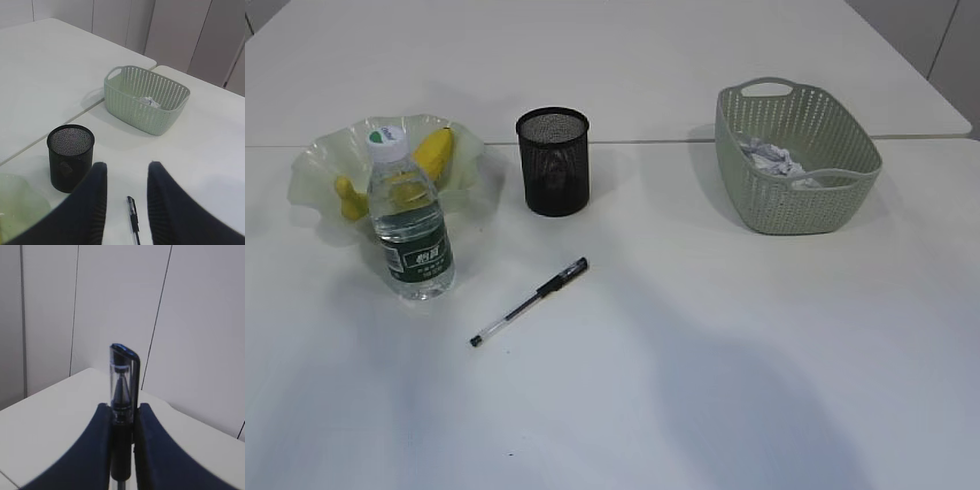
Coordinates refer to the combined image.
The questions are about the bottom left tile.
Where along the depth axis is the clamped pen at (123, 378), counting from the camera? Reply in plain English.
Around 0.102 metres.

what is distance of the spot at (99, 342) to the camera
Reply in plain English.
Roughly 1.135 metres.

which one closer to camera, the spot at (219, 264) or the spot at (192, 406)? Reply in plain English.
The spot at (219, 264), by the look of it.

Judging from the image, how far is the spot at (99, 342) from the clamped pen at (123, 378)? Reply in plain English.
1.045 metres

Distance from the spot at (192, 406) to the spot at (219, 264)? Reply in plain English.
They're about 0.517 metres apart.

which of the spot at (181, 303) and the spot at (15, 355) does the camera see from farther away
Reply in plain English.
It's the spot at (15, 355).

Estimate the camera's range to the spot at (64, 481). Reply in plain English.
Its depth is about 0.063 metres.

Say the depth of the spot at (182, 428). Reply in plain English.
The camera is 0.906 metres from the spot at (182, 428).

